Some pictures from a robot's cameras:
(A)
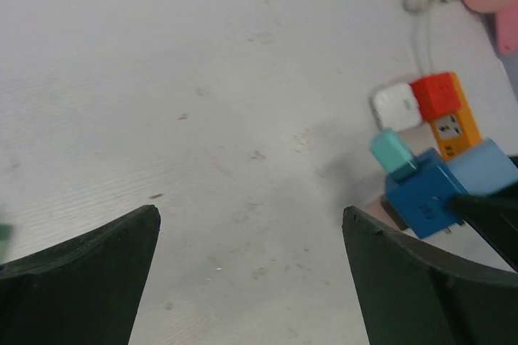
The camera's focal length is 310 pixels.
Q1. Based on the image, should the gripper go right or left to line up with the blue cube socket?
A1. Right

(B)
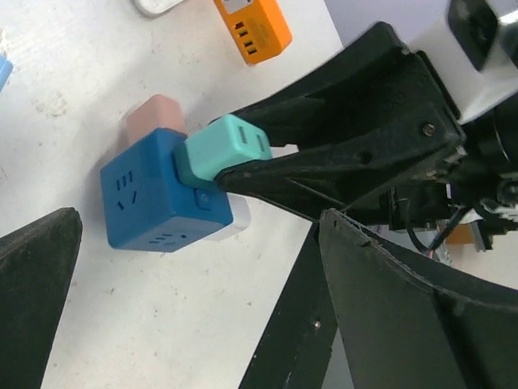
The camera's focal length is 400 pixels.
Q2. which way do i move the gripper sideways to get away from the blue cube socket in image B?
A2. Right

